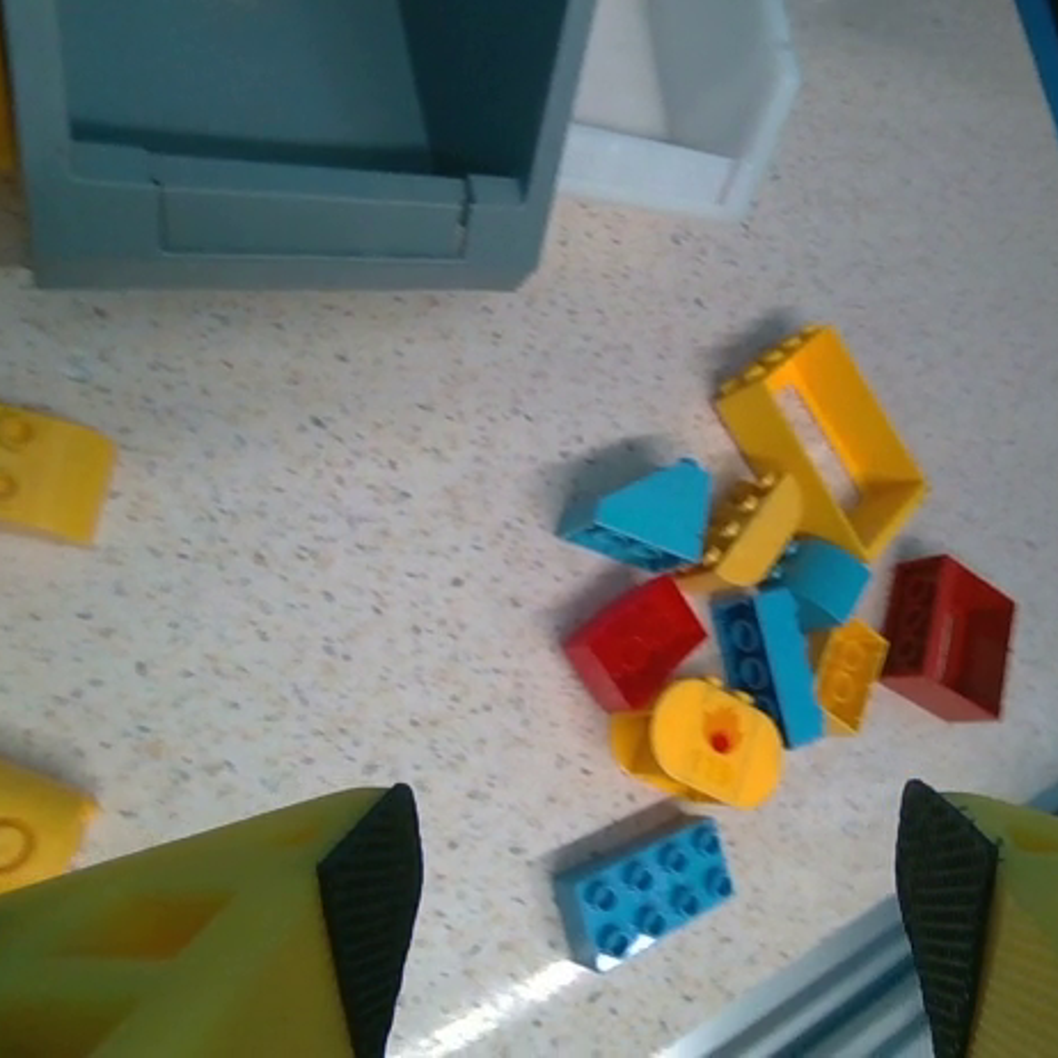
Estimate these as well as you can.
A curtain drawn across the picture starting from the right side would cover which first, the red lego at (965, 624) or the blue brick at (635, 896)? The red lego.
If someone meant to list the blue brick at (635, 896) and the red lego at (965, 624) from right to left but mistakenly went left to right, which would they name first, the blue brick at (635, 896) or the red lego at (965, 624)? The blue brick.
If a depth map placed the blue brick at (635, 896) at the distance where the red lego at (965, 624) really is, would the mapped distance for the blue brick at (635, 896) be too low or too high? Too high.
